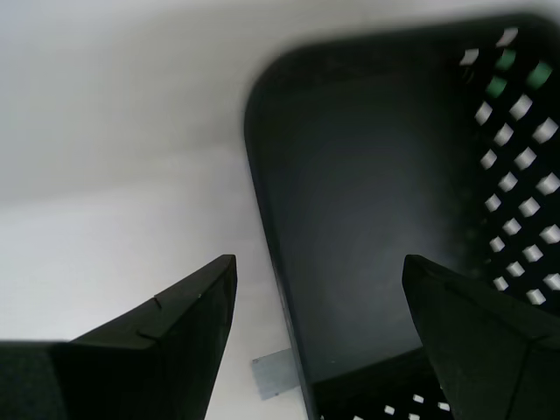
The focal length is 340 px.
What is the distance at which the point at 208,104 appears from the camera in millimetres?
166

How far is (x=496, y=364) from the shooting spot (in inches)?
2.53

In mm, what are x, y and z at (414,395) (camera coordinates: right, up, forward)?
(74, -103, 189)

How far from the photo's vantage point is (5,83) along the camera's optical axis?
151 millimetres

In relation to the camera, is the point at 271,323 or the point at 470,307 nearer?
the point at 470,307

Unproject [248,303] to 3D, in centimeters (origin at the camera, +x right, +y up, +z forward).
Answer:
(-1.7, -4.7, 17.6)

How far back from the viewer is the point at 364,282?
7.52 inches

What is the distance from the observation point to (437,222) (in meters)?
0.197

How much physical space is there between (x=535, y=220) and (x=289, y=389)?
15.5cm

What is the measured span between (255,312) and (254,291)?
0.44 inches

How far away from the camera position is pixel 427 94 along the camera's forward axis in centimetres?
19.0

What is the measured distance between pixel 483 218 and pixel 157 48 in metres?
0.201

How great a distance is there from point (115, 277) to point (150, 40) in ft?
0.375

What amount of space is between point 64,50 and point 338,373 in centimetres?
21.2

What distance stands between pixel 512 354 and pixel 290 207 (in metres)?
0.129

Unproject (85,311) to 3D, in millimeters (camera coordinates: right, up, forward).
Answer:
(-94, -48, 162)

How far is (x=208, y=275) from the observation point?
84 mm

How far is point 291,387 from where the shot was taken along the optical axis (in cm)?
18.3

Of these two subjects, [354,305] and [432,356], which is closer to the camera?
[432,356]

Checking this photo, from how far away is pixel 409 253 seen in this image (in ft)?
0.641

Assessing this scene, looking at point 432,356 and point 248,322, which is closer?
point 432,356
